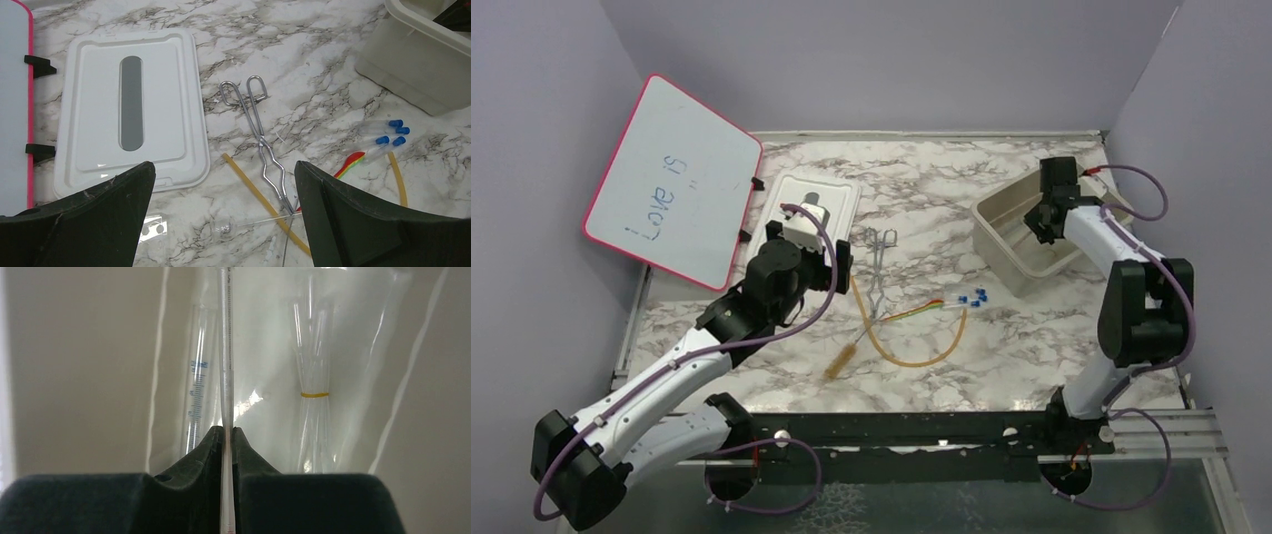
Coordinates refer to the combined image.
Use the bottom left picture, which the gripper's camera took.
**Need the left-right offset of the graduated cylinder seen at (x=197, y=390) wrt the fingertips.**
About 0.034m to the left, I think.

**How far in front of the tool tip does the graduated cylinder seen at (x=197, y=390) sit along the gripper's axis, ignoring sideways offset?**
Looks like 0.082m.

